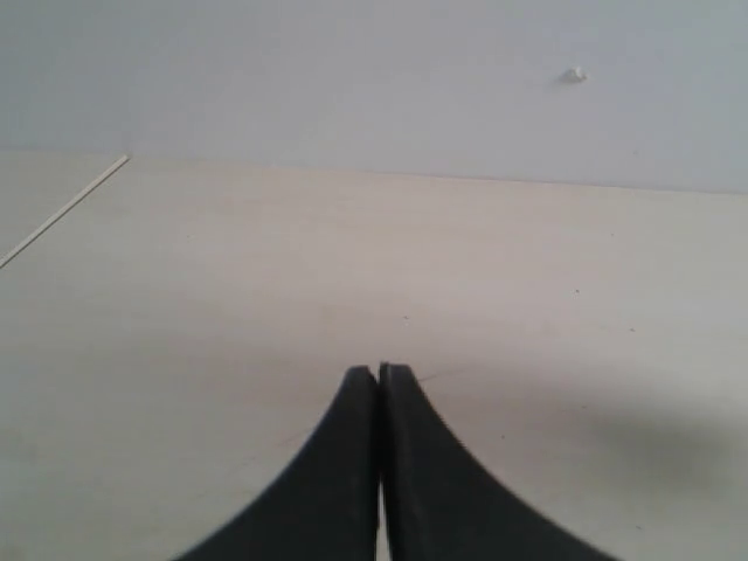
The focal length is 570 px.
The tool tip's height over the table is nineteen centimetres.
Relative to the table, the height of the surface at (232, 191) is zero centimetres.
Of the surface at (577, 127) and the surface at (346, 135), the surface at (577, 127) is higher.
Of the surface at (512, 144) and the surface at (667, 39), the surface at (512, 144) is lower.
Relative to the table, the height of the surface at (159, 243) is zero centimetres.
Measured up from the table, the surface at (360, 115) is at seven centimetres.
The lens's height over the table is twenty-eight centimetres.
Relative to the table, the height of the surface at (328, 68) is twelve centimetres.
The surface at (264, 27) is sixteen centimetres above the table.
